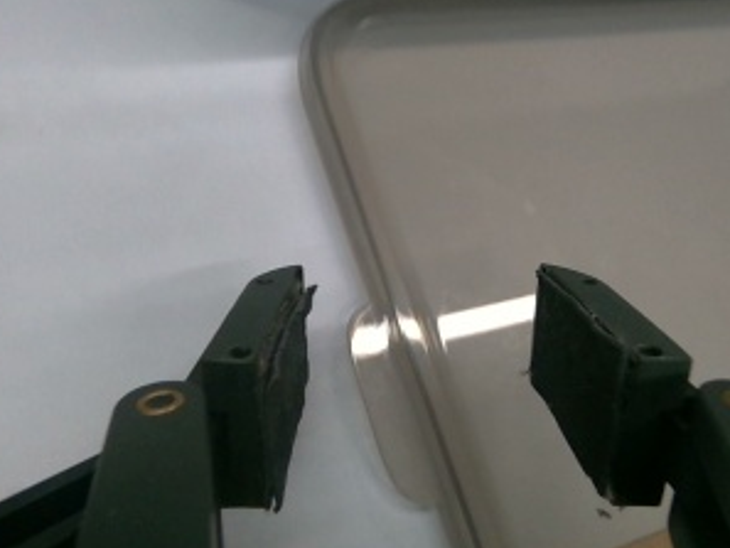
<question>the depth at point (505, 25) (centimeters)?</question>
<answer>18.1 cm</answer>
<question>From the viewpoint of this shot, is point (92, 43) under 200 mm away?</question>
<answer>yes</answer>
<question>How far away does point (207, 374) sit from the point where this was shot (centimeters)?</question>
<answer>6.8 cm</answer>
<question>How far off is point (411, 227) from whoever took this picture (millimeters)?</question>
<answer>141 mm</answer>
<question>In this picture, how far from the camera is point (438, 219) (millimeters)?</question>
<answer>143 mm</answer>
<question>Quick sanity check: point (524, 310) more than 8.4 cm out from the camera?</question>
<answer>yes</answer>
